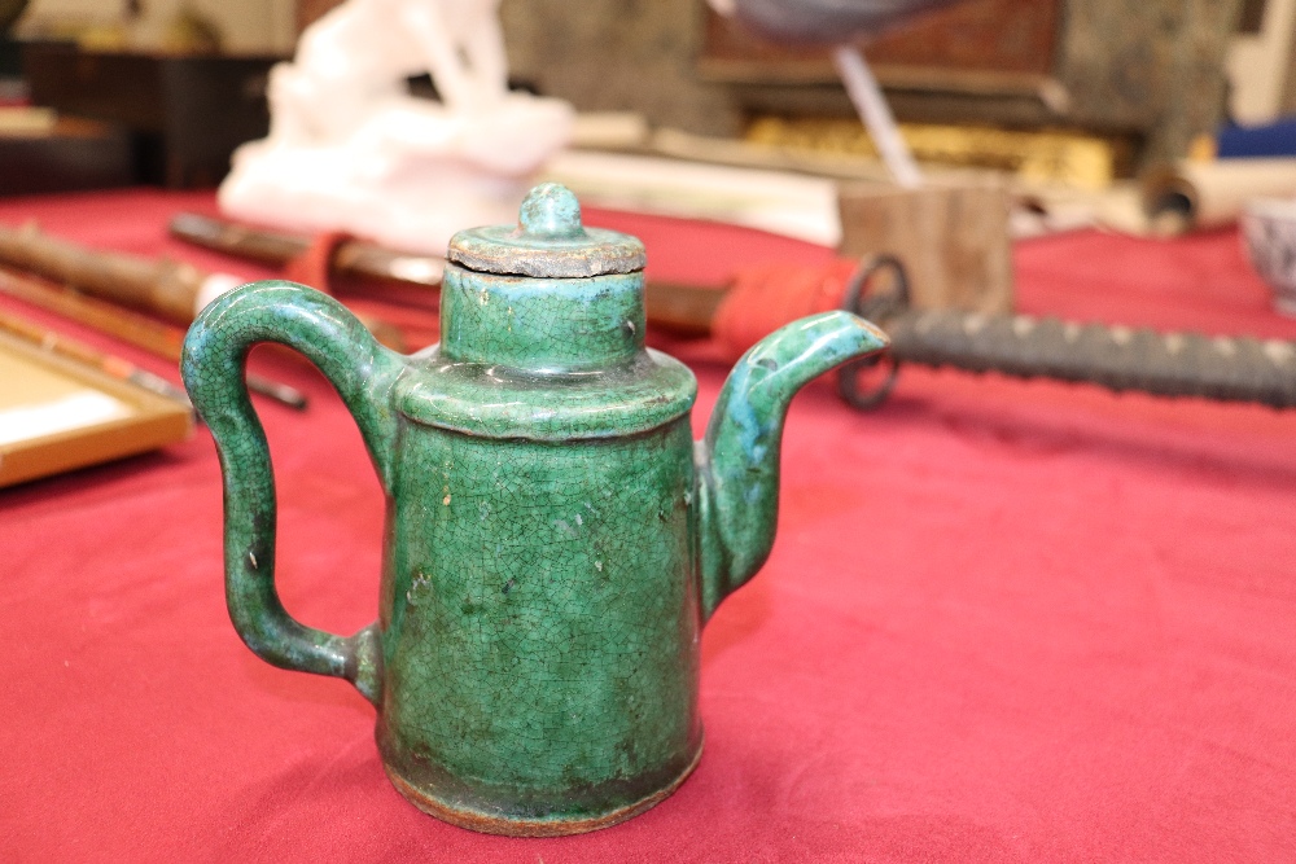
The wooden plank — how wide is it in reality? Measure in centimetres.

11.3 cm

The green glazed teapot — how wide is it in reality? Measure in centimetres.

18.4 cm

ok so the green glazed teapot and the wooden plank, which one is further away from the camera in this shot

the wooden plank

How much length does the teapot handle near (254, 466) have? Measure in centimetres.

10.6 cm

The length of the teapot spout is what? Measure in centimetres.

9.1 cm

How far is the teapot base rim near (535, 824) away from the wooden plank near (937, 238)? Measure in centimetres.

66.0 cm

